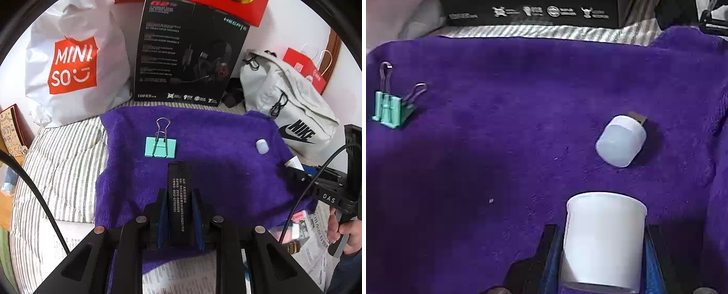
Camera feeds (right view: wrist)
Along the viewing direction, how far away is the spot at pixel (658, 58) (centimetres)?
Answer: 19.6
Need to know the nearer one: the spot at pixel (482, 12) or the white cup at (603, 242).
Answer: white cup at (603, 242)
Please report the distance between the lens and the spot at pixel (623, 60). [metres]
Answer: 0.207
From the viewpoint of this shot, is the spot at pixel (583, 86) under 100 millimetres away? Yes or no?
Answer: no
